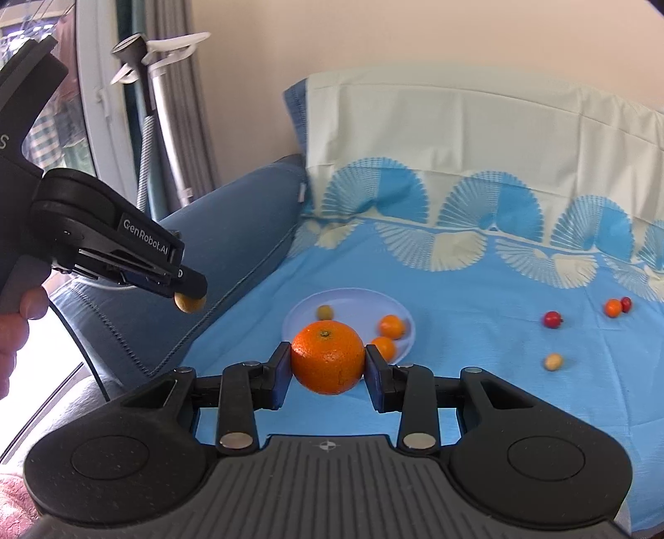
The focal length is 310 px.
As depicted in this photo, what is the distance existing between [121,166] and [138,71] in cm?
44.3

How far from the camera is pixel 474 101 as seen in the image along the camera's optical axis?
564 mm

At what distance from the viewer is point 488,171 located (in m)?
0.615

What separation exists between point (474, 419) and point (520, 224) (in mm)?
703

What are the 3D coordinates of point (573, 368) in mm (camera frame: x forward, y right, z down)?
(341, 360, 134)

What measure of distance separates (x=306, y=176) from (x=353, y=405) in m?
0.582

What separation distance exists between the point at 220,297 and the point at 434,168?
52.7cm

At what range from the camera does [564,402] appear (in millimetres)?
302

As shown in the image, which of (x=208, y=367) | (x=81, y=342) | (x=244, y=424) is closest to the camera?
(x=244, y=424)

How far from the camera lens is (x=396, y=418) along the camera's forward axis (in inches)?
13.24

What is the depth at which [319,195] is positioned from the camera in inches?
28.97

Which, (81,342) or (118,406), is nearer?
(118,406)

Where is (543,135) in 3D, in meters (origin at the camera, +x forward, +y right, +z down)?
(0.533, 0.491, -0.328)

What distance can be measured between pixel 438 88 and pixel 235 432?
75.0 cm

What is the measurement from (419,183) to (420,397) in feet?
2.185

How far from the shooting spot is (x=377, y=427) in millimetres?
329

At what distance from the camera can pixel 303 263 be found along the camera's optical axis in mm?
624

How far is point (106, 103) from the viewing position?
74.9 cm

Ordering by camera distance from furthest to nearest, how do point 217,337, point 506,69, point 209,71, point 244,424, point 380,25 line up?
point 209,71, point 380,25, point 506,69, point 217,337, point 244,424

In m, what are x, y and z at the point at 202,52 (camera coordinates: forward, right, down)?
(0.832, -0.457, -0.817)

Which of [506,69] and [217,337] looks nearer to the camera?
[217,337]

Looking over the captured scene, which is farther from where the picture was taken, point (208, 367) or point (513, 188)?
point (513, 188)

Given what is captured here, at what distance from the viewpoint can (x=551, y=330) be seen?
413 mm
